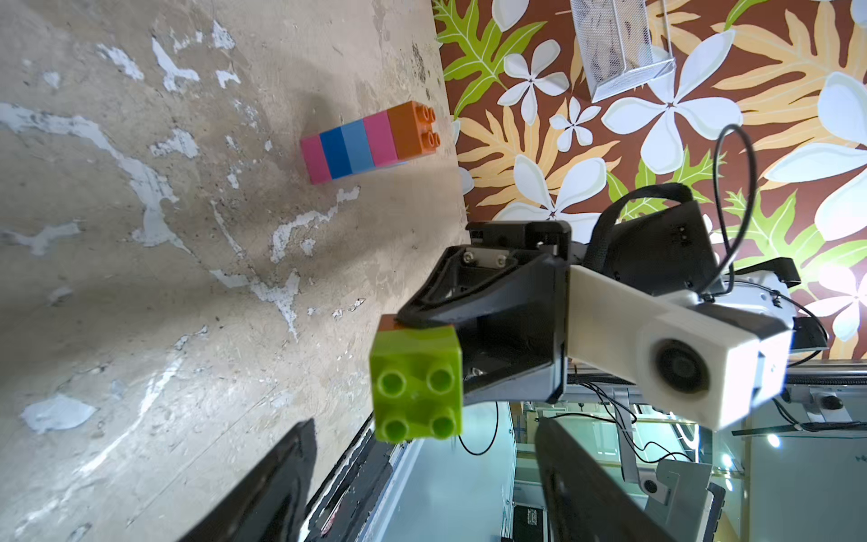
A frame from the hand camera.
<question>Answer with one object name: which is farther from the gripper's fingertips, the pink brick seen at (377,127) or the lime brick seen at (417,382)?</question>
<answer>the pink brick</answer>
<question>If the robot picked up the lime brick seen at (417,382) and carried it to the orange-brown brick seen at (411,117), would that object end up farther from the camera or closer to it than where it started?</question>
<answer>farther</answer>
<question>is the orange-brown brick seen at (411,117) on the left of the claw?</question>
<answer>yes</answer>
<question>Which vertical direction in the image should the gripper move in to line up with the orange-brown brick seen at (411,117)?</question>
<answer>up</answer>
